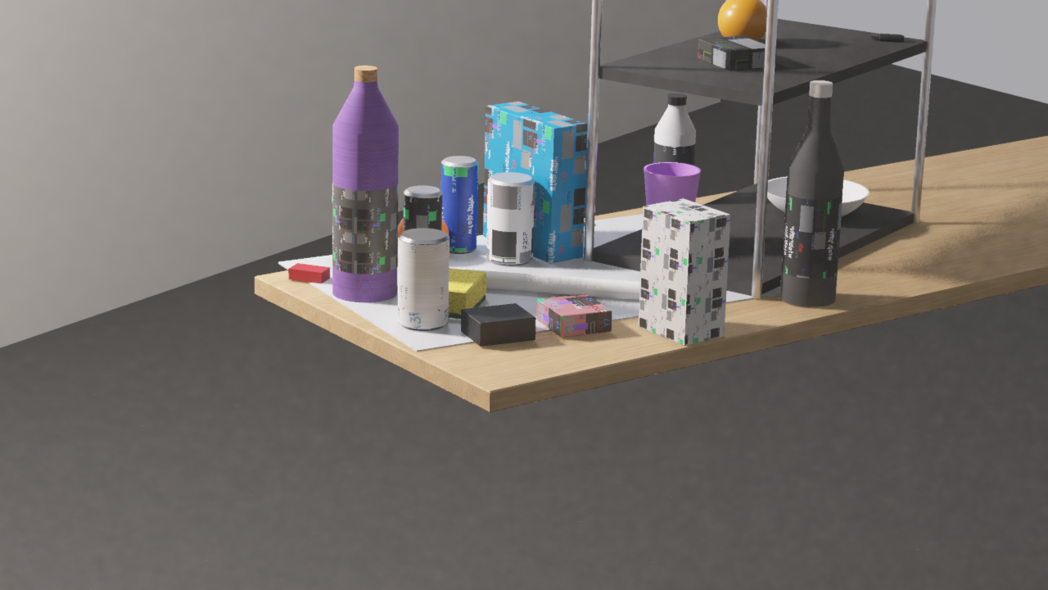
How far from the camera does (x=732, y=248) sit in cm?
341.9

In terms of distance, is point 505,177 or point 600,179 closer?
point 505,177

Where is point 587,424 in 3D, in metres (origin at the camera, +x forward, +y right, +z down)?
(5.277, 0.141, 0.289)

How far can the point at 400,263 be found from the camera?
10.045ft

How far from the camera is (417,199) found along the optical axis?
321.0 centimetres

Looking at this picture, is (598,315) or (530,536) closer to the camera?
(598,315)

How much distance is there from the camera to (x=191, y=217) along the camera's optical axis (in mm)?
6172

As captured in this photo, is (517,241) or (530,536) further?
(530,536)

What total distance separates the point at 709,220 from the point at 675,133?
60.7 centimetres

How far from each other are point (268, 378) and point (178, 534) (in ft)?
3.027

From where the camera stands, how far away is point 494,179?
334.0 cm

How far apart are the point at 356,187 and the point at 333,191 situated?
0.045 metres

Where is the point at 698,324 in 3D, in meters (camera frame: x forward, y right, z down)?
(3.056, 0.225, 0.037)

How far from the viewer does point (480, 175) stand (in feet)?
23.788

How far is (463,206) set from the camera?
339.1 centimetres

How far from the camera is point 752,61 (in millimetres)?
3323

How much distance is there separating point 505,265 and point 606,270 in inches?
5.62
